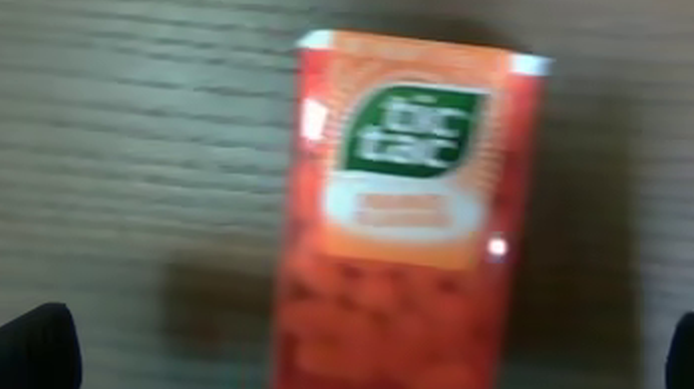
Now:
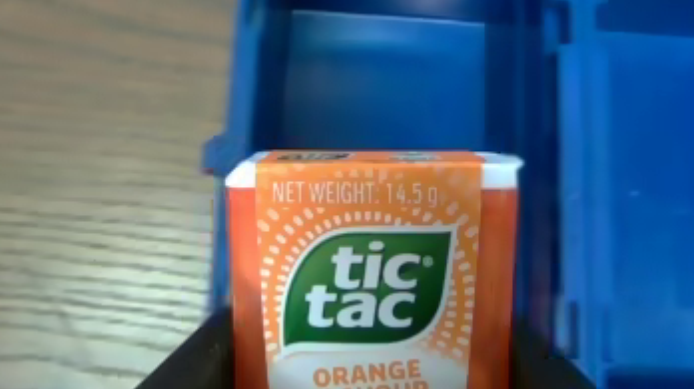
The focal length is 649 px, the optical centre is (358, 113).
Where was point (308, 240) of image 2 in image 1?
moved
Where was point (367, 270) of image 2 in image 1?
moved
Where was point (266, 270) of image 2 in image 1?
moved
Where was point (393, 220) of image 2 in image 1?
moved
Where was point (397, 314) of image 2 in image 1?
moved
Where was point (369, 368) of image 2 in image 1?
moved
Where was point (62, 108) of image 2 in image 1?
out of view
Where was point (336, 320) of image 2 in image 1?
moved
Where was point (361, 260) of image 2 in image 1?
moved
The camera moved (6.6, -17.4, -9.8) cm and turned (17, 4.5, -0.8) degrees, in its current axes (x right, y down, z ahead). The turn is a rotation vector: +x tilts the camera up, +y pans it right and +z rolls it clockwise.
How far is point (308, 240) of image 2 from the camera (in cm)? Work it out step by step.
Match in image 1: it moved, so can't triangulate
Depth: about 8.0 cm
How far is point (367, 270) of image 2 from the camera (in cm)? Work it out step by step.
Match in image 1: it moved, so can't triangulate
Depth: about 8.0 cm
